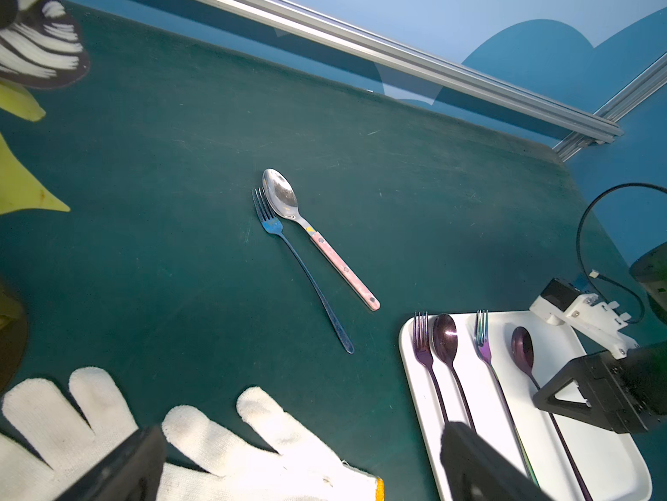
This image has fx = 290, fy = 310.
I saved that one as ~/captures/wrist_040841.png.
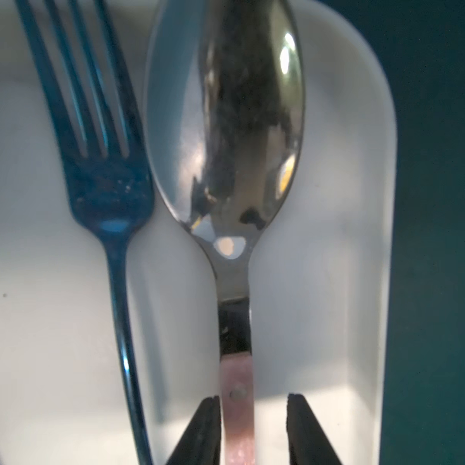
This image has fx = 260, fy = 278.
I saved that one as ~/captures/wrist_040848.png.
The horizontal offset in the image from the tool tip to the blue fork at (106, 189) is 4 cm left.
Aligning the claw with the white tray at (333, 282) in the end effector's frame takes 3 cm right and 3 cm up.
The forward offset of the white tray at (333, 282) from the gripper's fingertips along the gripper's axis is 2 cm.
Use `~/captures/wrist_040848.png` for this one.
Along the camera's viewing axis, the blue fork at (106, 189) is 8 cm out.
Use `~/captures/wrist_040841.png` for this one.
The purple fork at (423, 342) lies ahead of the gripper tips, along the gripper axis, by 19 cm.
